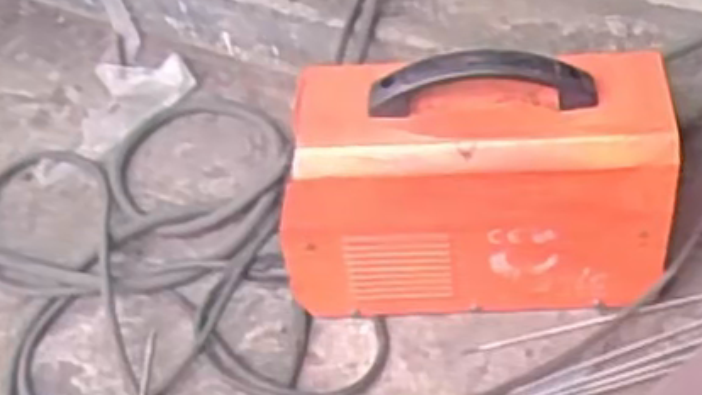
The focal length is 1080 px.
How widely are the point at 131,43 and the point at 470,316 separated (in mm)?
563

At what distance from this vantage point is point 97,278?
1.068 metres

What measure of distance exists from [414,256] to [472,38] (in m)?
0.273

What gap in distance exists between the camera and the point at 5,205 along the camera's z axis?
1.162 m

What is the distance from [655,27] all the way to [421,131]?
12.81 inches

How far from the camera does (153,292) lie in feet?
3.513

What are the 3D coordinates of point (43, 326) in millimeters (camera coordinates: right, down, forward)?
(-296, 124, 1056)

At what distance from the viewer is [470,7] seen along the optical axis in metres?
1.118

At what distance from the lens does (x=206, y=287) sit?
1.056 meters

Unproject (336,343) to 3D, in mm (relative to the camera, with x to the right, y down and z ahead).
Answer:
(-13, 133, 997)

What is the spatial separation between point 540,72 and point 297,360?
1.118ft

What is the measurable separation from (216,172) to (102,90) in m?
0.188

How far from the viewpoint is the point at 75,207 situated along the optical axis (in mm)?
1144

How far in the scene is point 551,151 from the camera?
2.810 ft

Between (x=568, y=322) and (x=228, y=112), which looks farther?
(x=228, y=112)

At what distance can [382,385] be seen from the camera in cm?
96.2

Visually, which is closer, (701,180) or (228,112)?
(701,180)

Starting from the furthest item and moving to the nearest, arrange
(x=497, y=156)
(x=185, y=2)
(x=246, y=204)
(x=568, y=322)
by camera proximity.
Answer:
1. (x=185, y=2)
2. (x=246, y=204)
3. (x=568, y=322)
4. (x=497, y=156)

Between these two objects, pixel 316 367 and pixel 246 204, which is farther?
pixel 246 204

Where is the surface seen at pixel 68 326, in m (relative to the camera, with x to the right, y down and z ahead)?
(-0.271, 0.123, 1.052)

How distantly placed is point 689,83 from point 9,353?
68.9cm

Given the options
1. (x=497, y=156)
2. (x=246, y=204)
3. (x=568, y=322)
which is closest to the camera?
(x=497, y=156)

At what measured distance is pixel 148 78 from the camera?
123.1 cm
